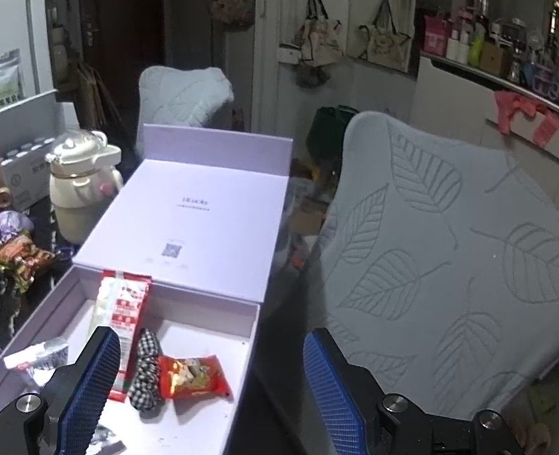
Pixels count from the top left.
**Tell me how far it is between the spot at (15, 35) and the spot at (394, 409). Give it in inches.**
Approximately 43.3 inches.

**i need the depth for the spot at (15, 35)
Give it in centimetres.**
Roughly 65.2 centimetres.

